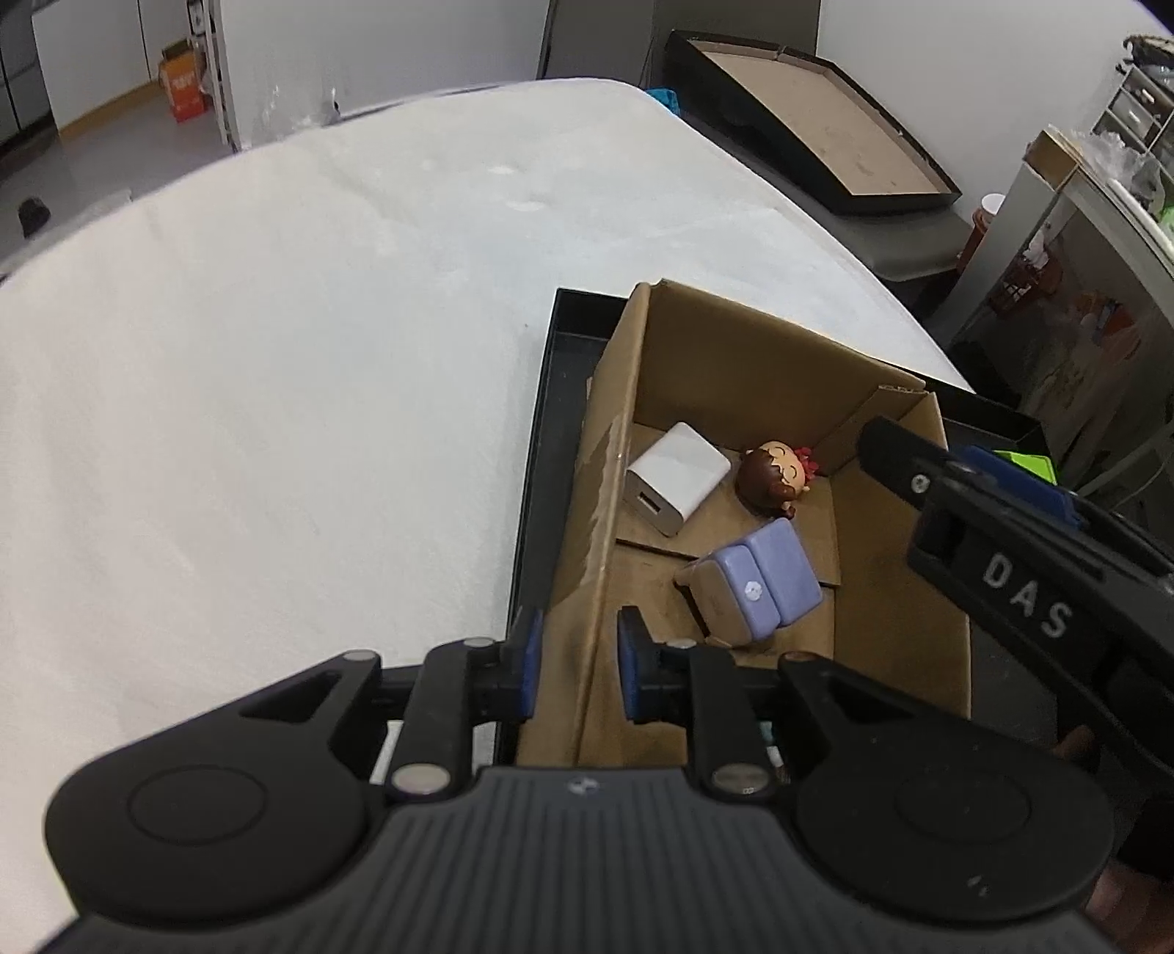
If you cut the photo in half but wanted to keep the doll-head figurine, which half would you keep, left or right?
right
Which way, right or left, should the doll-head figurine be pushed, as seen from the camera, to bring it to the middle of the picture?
left
